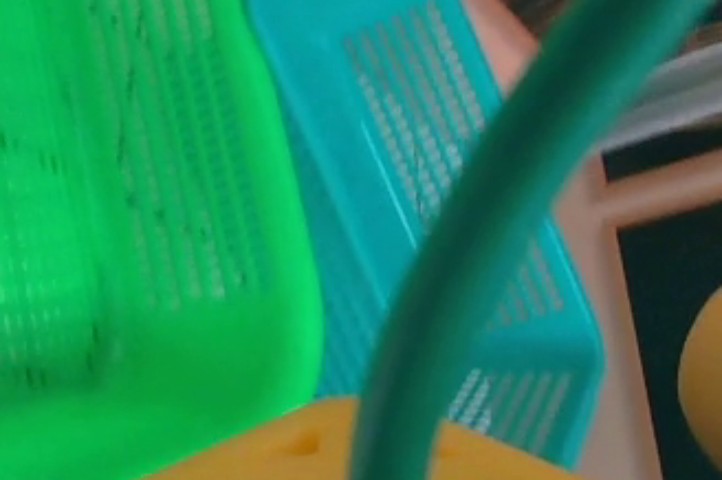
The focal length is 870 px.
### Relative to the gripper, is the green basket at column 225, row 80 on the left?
yes

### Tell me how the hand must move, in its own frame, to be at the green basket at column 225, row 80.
left: 0.061 m; down: 0.090 m; forward: 0.306 m

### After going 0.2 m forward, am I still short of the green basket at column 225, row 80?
yes

